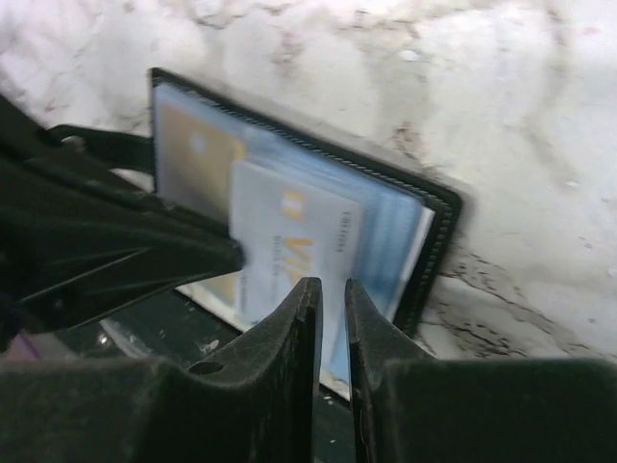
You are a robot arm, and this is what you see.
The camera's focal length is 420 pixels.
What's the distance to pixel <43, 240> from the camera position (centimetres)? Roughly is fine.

15cm.

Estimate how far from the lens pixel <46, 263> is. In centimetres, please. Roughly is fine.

16cm.

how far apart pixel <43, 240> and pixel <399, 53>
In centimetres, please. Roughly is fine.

14cm.

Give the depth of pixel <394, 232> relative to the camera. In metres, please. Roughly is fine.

0.14m.

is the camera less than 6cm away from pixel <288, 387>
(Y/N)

N.

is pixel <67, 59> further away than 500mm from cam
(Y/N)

N.

